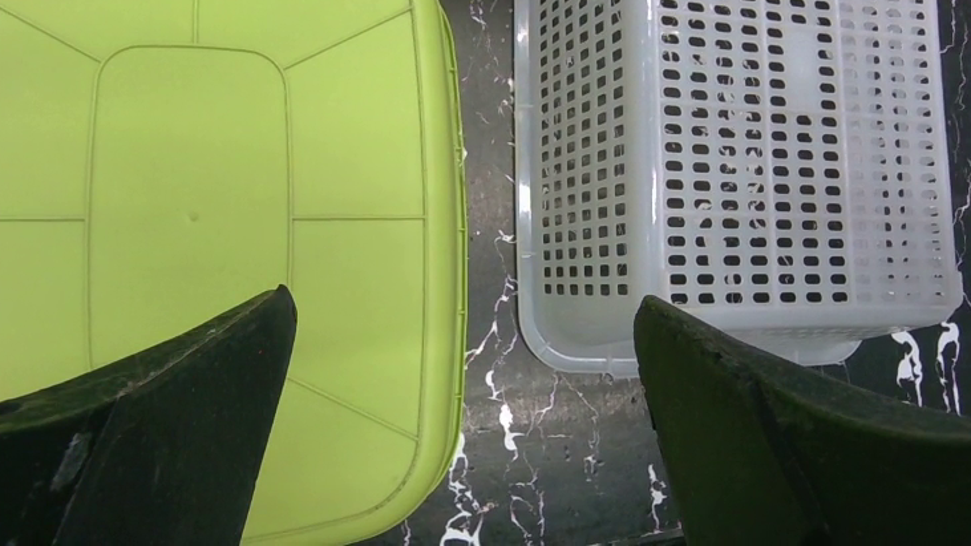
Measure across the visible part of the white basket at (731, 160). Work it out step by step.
Physical size ≈ 24.5 cm
Edges: (517, 143), (944, 135)
Apparent size = √((944 − 517)² + (143 − 135)²) = 427 px
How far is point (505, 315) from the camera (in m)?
0.37
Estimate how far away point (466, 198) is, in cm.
36.9
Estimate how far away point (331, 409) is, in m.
0.27
